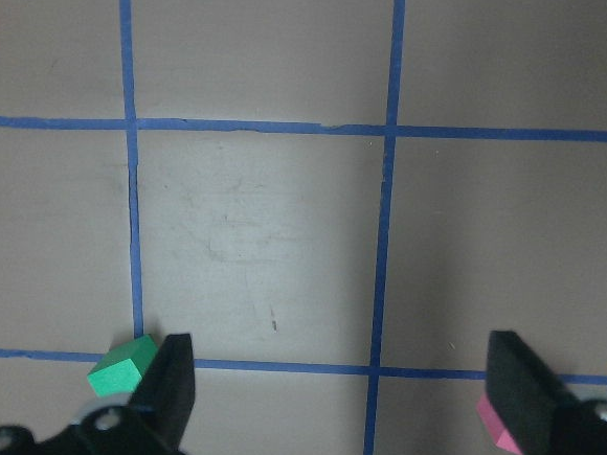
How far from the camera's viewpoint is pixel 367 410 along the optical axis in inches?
19.23

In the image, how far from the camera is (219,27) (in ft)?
1.424

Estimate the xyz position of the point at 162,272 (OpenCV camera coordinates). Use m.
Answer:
(-0.137, 0.044, 0.472)

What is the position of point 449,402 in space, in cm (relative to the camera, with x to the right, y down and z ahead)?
(14.5, 17.4, 48.4)

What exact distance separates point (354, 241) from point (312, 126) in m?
0.115

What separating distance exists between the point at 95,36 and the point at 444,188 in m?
0.349

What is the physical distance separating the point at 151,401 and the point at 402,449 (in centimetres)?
45.1

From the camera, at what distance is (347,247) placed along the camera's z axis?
463mm

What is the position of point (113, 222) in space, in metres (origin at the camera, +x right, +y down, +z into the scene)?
(-0.183, -0.005, 0.465)

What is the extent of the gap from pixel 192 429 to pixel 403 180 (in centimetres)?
33.0

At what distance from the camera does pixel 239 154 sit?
45.1cm

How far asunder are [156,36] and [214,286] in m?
0.238

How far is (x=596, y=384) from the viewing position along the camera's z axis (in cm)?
47.6

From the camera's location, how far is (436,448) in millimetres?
492

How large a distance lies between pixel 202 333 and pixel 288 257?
0.379 ft

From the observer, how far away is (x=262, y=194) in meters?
0.457

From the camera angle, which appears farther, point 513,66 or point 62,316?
point 62,316

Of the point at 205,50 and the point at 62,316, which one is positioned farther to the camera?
the point at 62,316

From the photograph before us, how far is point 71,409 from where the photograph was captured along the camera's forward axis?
1.638 feet

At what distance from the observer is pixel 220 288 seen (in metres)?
0.473
